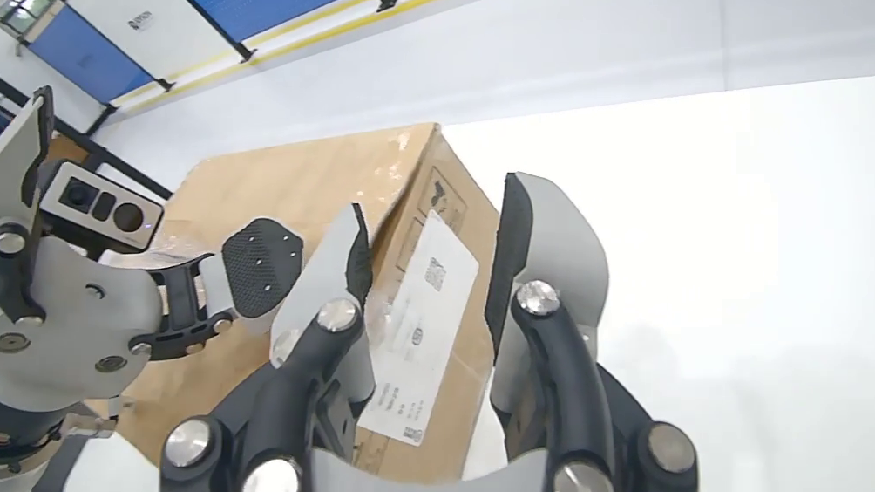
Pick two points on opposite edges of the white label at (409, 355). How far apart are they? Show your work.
Physical size ≈ 12.4 cm
Endpoints: (384, 434), (450, 230)
Apparent size = sqrt((450 - 384)^2 + (434 - 230)^2) = 214 px
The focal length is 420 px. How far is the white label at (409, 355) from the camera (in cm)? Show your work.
Depth = focal length * physical size / apparent size = 420 * 12.4 / 214 = 24.3 cm
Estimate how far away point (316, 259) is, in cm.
10.4
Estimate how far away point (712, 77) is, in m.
1.106
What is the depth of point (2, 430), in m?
0.169
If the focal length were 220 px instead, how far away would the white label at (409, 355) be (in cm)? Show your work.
Depth = focal length * physical size / apparent size = 220 * 12.4 / 214 = 12.7 cm
